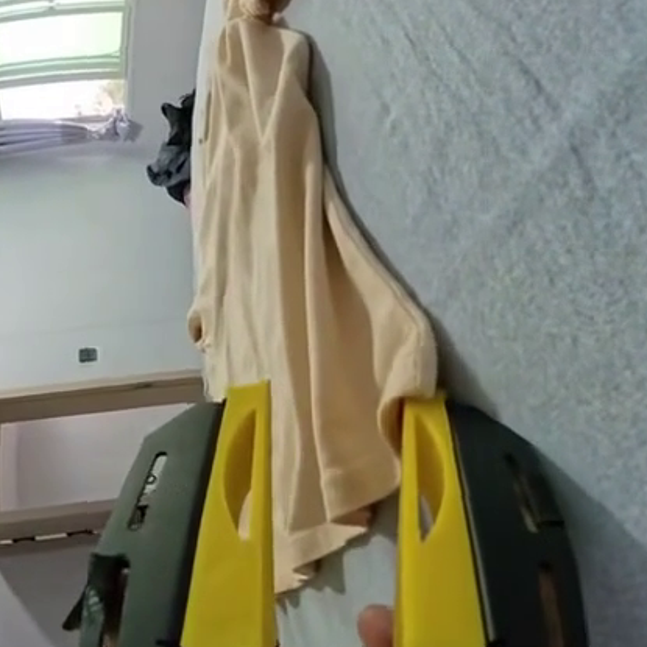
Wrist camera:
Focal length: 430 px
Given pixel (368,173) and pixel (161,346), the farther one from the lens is pixel (161,346).
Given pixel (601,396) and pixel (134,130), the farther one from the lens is pixel (134,130).
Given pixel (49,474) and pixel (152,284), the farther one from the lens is pixel (152,284).
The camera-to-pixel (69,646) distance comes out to 2.00 m.
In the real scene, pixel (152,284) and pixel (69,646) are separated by 2.81 m, point to point.
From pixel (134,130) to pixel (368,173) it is 4.80 m.
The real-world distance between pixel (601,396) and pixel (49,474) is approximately 3.48 m.
